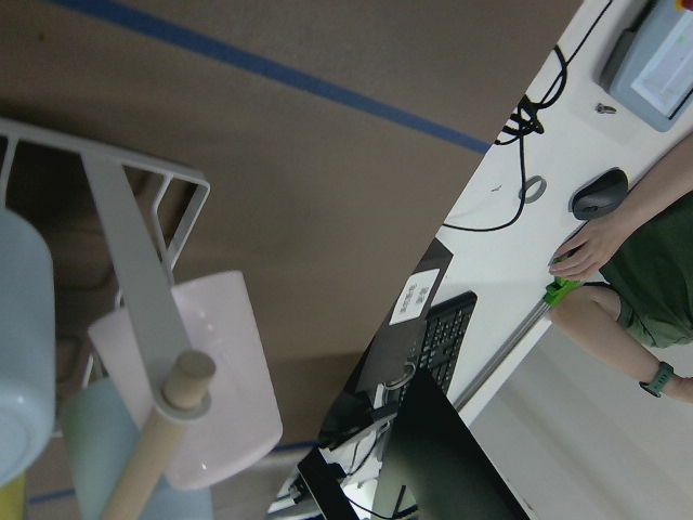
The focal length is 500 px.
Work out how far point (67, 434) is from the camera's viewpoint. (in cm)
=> about 26.6 cm
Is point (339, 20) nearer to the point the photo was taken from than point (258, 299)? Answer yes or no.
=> yes
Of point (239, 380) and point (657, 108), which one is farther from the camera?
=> point (657, 108)
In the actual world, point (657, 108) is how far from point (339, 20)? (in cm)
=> about 59.6 cm
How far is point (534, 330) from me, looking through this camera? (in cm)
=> about 106.0 cm
